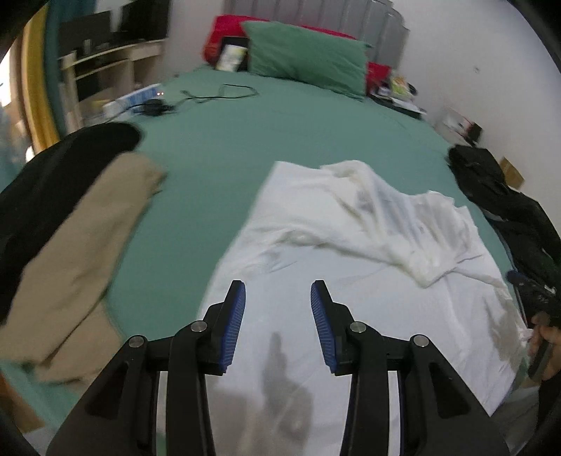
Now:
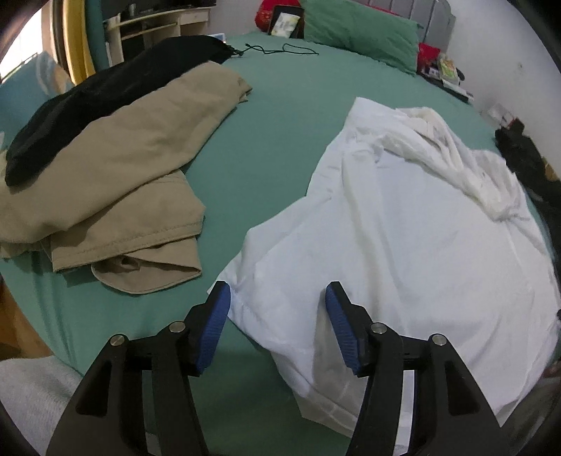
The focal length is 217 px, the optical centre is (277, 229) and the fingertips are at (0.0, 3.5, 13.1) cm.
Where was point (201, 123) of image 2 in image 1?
[111, 243]
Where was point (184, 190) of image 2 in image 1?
[104, 324]
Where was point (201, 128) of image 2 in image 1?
[111, 249]
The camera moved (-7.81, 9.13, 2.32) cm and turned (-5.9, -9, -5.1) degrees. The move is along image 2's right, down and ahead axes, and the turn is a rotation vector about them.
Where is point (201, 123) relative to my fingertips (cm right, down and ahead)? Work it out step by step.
Match in image 1: (111, 243)
Lens distortion: too large to triangulate
Depth by eye: about 20.3 cm
Right of the camera: about -8.1 cm
Down from the camera: about -11.4 cm
From the fingertips = (right, down, depth) - fingertips = (-8.1, -11.4, 20.3) - (0.0, 3.5, 13.1) = (-8.1, -14.9, 7.2) cm
Between the fingers? no
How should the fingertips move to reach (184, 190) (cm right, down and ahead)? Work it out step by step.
Match in image 1: (104, 324)
Lens distortion: too large to triangulate
Depth by eye: about 15.3 cm
Right of the camera: about -7.1 cm
Down from the camera: about -3.0 cm
From the fingertips = (right, down, depth) - fingertips = (-7.1, -3.0, 15.3) - (0.0, 3.5, 13.1) = (-7.1, -6.5, 2.2) cm
Between the fingers? no
